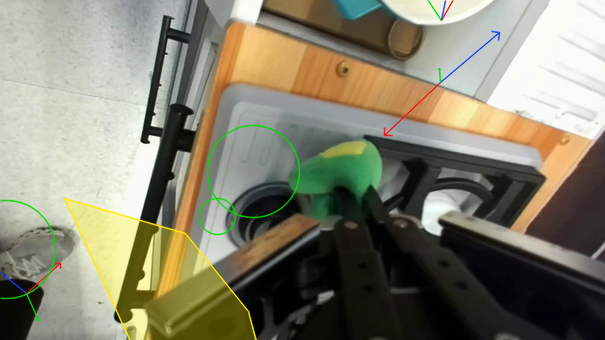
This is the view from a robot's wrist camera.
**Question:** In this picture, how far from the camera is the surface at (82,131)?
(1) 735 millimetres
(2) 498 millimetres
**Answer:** 1

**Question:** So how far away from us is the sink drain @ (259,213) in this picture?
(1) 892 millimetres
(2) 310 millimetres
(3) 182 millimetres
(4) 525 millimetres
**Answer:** 3

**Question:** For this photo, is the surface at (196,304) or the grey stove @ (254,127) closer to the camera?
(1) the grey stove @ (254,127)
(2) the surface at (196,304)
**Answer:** 2

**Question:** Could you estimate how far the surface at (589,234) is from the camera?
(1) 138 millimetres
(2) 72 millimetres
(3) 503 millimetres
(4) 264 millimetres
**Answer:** 4

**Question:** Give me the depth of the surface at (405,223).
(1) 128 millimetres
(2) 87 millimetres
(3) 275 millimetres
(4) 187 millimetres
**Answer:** 1

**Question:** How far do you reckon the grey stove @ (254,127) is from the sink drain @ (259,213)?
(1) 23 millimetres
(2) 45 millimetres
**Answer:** 2

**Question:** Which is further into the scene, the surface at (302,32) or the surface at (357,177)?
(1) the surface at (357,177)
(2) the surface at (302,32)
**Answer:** 2

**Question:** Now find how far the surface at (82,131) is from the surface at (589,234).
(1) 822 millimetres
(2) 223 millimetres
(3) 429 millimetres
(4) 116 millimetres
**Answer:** 1

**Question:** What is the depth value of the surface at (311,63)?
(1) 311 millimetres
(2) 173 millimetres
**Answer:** 2

